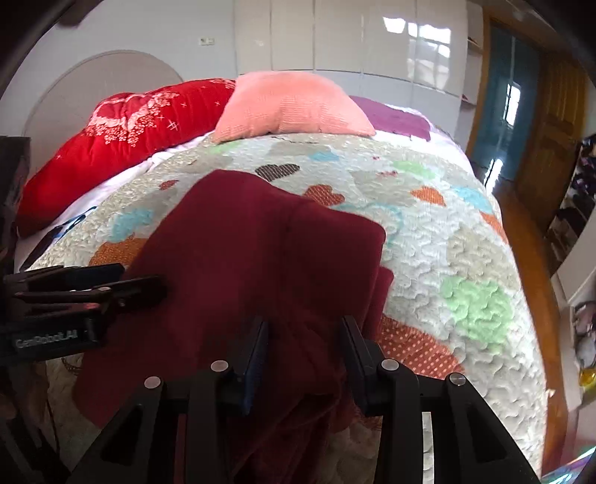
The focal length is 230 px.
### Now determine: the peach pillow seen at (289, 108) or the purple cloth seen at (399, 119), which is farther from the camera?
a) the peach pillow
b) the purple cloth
b)

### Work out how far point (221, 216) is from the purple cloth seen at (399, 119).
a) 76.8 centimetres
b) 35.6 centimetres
a)

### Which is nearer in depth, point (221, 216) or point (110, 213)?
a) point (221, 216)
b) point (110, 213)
a)

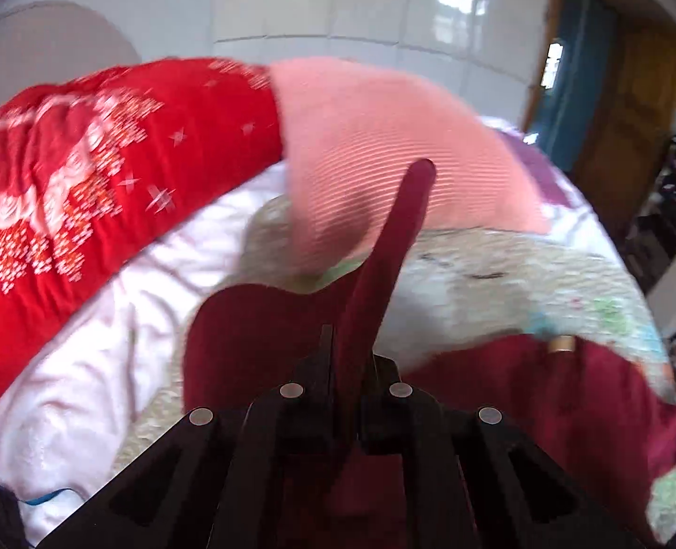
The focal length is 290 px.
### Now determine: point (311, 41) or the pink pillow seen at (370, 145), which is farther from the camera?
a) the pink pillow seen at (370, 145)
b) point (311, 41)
b)

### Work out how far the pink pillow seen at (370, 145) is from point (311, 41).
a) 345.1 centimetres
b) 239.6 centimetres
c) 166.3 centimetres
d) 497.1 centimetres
c)

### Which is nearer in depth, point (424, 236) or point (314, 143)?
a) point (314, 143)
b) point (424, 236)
a)

